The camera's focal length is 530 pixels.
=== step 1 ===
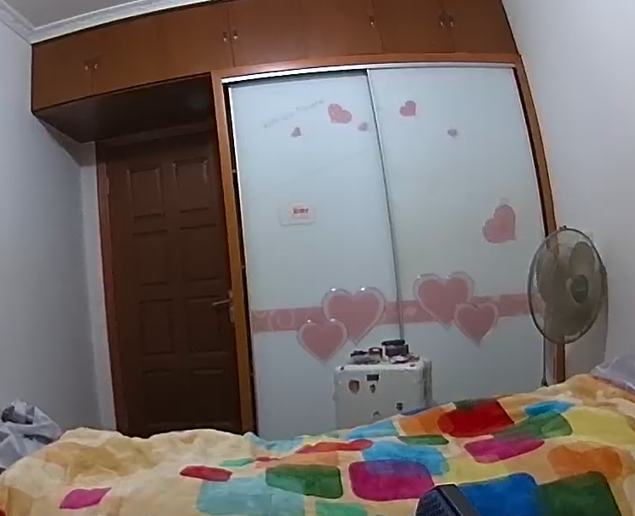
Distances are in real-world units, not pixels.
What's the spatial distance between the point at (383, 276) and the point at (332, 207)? roughly 0.39m
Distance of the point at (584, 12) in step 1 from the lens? It's roughly 1.71m from the lens.
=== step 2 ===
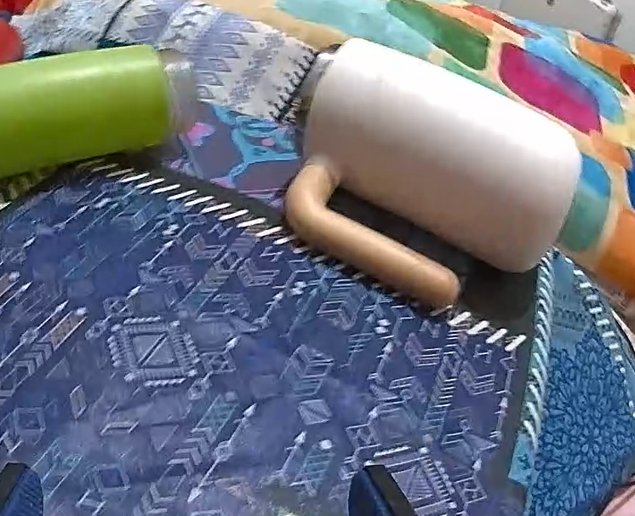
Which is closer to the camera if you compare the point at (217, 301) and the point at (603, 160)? Should be the point at (217, 301).
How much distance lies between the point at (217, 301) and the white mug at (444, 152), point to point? ~0.12m
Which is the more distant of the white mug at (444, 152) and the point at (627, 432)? The point at (627, 432) is further away.
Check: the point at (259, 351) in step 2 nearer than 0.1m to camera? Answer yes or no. No
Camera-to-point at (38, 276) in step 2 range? Roughly 0.20m from the viewpoint.
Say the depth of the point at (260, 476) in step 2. About 0.16m from the camera.
